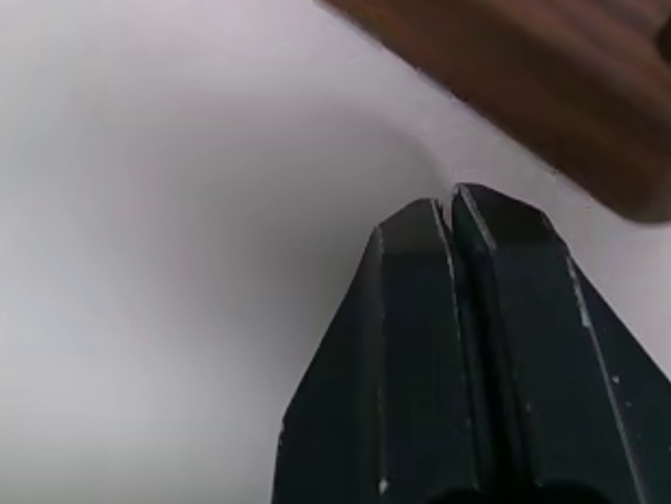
<question>Give the depth of the spot at pixel 192,229 relative to the camera. Round it. Say it as you would aloud.</question>
<answer>Eleven centimetres.</answer>
<question>Give the depth of the spot at pixel 250,55 relative to the camera. Round it. Say it as you would aloud.</question>
<answer>Twelve centimetres.</answer>
<question>Give the depth of the spot at pixel 287,122 relative to the camera. Round it. Say it as you would aloud.</question>
<answer>Twelve centimetres.</answer>
